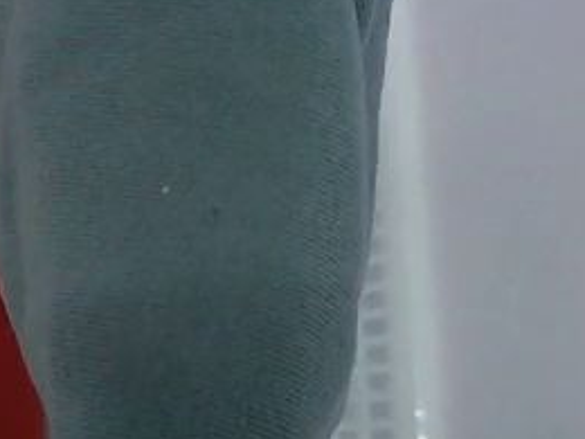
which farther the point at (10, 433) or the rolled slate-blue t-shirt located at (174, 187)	point at (10, 433)
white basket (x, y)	(388, 413)
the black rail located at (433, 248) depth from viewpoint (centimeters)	no black rail in this image
